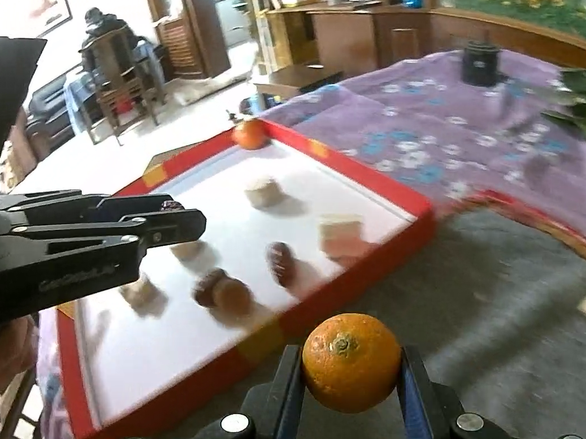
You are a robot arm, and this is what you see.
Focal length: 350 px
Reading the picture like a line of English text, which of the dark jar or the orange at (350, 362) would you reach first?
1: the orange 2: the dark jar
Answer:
1: the orange
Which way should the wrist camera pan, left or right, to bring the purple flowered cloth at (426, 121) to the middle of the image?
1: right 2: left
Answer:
1: right
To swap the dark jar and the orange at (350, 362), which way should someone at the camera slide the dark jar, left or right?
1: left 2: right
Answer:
1: left
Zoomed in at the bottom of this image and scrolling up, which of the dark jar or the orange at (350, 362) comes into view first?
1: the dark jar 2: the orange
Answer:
2: the orange
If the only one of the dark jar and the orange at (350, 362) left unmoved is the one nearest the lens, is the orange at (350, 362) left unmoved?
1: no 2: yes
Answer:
2: yes
